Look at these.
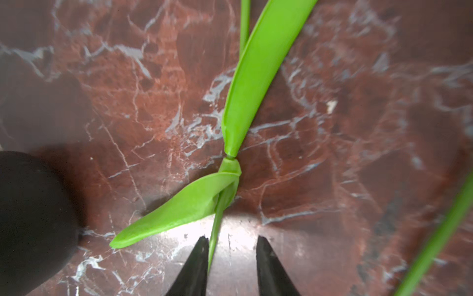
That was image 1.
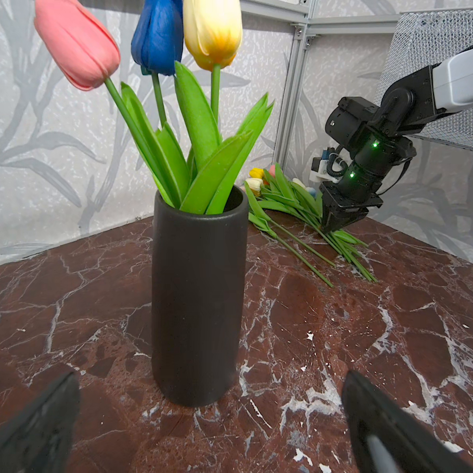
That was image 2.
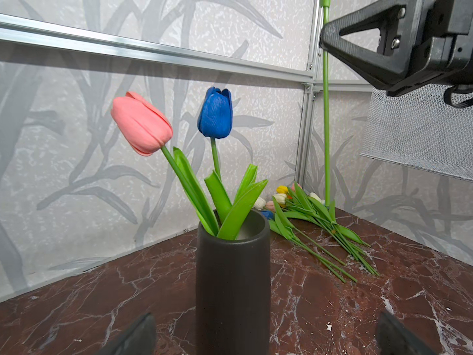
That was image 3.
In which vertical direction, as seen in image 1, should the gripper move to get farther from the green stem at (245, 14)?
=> down
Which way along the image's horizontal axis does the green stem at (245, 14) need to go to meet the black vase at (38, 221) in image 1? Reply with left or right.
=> left
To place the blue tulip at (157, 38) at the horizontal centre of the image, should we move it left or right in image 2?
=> right
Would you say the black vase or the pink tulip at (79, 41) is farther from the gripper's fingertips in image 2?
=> pink tulip
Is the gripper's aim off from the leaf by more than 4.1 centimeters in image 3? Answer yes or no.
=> no
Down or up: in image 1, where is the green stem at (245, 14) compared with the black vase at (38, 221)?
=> up
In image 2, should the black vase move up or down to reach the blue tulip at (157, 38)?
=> up
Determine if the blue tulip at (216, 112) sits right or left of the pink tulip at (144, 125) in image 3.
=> right
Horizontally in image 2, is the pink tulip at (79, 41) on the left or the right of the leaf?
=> left
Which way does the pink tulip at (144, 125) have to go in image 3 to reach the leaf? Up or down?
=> down
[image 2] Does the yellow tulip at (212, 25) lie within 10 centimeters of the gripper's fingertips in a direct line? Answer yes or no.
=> no
